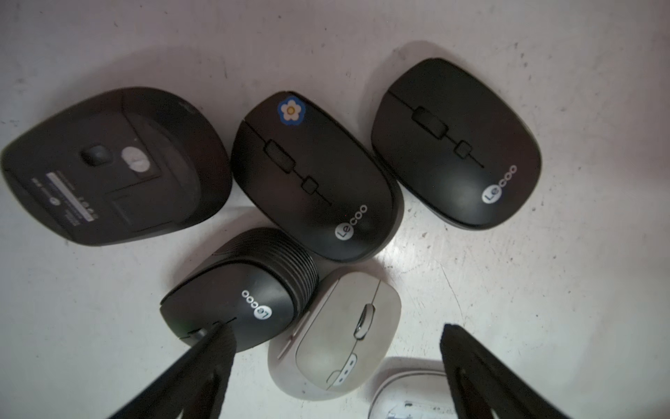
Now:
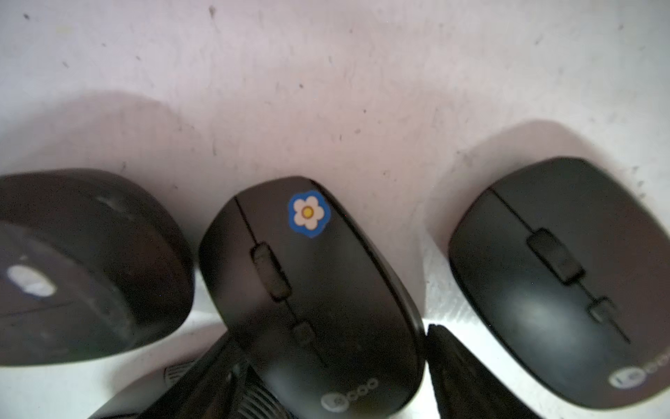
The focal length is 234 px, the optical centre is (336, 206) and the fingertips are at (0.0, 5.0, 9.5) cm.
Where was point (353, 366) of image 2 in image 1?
[348, 199]
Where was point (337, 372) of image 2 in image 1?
[339, 206]
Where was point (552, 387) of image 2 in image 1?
[453, 217]
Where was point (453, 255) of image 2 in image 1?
[374, 142]
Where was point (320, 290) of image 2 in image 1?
[312, 156]
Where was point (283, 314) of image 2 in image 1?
[294, 179]
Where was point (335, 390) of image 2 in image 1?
[342, 221]
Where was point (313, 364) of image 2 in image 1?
[321, 205]
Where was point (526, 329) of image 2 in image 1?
[425, 179]
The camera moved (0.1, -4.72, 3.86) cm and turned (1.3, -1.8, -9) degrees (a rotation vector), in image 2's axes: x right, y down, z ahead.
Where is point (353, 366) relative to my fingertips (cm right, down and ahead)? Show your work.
Match in image 1: (348, 199)
Lens distortion: small
Without the rotation = (348, 199) rotated by (-1.3, 1.8, 9) degrees = (356, 207)
Parallax in y = 207 - 366 = -159 px
Pixels from centre = 207 - 206 = 1 px
Depth = (focal length * move down - pixels from centre * move ahead) / parallax = (234 * (-4.72) - 1 * 3.86) / (-159) = (-1104.48 - 3.86) / (-159) = -1108.34 / (-159) = 7.0 cm
Right of the camera ≈ 0.5 cm
Down from the camera ≈ 4.5 cm
Offset = (right, down, depth) - fingertips = (0.5, 4.5, 7.0) - (0.0, 5.0, 9.5) = (0.5, -0.5, -2.5) cm
Is that point where the fingertips would close? maybe
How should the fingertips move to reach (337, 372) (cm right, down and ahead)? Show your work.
Match in image 1: (339, 206)
Lens distortion: small
Without the rotation = (339, 206) rotated by (-1.3, 1.8, 9) degrees = (346, 212)
Parallax in y = 212 - 372 = -160 px
Pixels from centre = 212 - 206 = 6 px
Depth = (focal length * move down - pixels from centre * move ahead) / parallax = (234 * (-4.72) - 6 * 3.86) / (-160) = (-1104.48 - 23.16) / (-160) = -1127.64 / (-160) = 7.0 cm
Right of the camera ≈ 0.0 cm
Down from the camera ≈ 4.7 cm
Offset = (right, down, depth) - fingertips = (0.0, 4.7, 7.0) - (0.0, 5.0, 9.5) = (0.0, -0.3, -2.5) cm
Is that point where the fingertips would close? maybe
